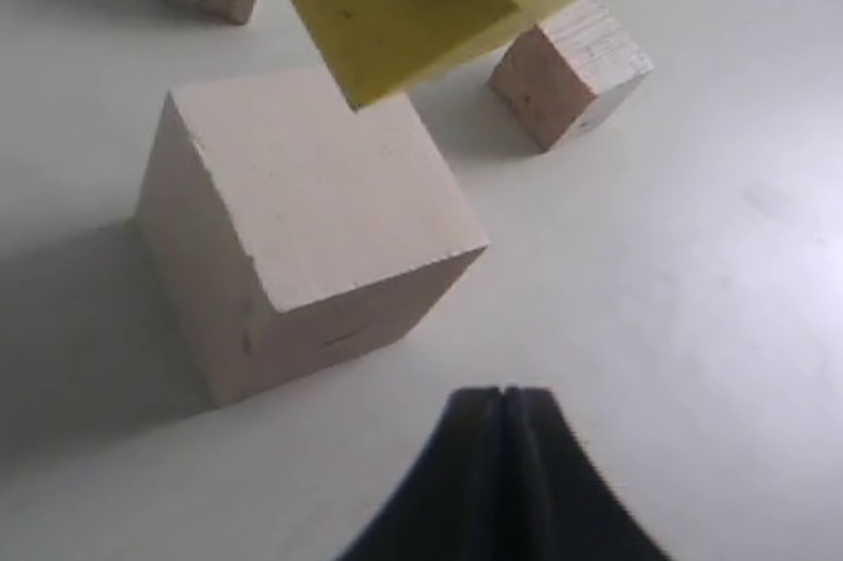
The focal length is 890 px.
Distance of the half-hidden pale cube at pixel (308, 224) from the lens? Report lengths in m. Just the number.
0.269
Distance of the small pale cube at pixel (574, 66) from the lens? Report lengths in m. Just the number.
0.414
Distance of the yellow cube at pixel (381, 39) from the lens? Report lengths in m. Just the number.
0.190
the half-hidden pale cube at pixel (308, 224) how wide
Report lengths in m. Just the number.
0.107
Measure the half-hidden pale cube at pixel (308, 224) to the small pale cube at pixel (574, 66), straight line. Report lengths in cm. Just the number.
18.6
